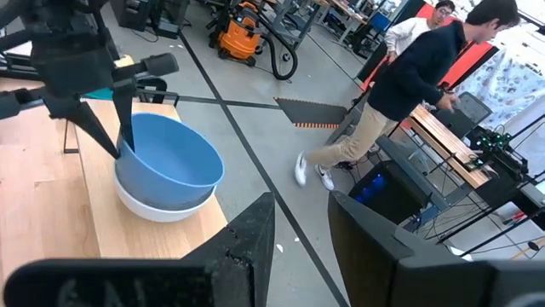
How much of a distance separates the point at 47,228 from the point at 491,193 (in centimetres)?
289.6

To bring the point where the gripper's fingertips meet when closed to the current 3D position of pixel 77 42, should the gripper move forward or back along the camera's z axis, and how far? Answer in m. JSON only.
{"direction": "forward", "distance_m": 0.141}

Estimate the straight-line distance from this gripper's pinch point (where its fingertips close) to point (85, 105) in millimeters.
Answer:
285

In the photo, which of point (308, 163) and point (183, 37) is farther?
point (183, 37)

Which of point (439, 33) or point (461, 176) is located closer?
point (439, 33)

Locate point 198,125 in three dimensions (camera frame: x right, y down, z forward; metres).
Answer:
(-0.616, -0.238, 2.225)

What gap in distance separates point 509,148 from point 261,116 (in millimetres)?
2290

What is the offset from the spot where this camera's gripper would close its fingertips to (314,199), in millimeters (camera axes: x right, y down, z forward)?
(322, 348, 2189)

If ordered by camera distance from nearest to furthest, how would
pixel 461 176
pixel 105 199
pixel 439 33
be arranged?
pixel 105 199
pixel 439 33
pixel 461 176

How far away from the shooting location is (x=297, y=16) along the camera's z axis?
13.783ft

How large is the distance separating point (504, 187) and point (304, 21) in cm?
341.0

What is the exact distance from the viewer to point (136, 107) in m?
0.57

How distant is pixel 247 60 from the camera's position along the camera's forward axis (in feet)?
11.37

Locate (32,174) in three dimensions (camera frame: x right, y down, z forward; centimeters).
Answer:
(-46.3, 3.7, 52.0)

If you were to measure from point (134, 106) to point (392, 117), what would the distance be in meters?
1.66

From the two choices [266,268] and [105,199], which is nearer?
[266,268]

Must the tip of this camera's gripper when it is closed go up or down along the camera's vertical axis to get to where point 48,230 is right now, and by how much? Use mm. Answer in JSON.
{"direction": "down", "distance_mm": 112}

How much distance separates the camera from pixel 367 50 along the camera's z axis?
6.36m

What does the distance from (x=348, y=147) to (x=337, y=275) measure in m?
0.90

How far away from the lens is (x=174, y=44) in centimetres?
296.1

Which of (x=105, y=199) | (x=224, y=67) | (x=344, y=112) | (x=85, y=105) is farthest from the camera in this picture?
(x=344, y=112)

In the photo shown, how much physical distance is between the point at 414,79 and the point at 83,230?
175.8 cm

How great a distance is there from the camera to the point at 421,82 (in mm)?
1645

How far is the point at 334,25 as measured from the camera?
21.757ft

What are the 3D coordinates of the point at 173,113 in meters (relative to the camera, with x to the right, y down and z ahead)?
(-0.227, -0.092, 0.612)

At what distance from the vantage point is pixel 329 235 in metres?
2.08

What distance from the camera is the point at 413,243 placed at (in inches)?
2.54
